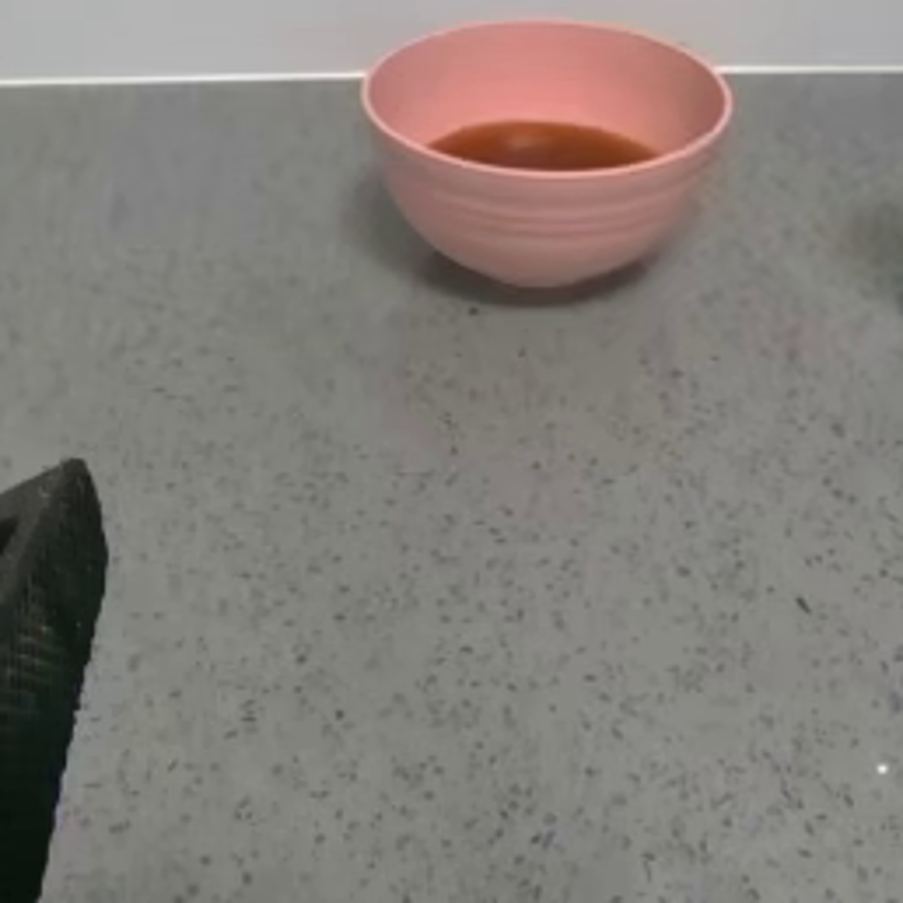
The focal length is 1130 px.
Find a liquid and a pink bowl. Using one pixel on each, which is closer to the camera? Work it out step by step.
Liquid: at (519, 141), depth ~ 51.5 cm
Pink bowl: at (537, 225), depth ~ 42.3 cm
Compare the depths: 42.3 < 51.5
Closer: pink bowl
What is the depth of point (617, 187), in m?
0.41
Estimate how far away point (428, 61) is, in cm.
49.2
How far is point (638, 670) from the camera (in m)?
0.34
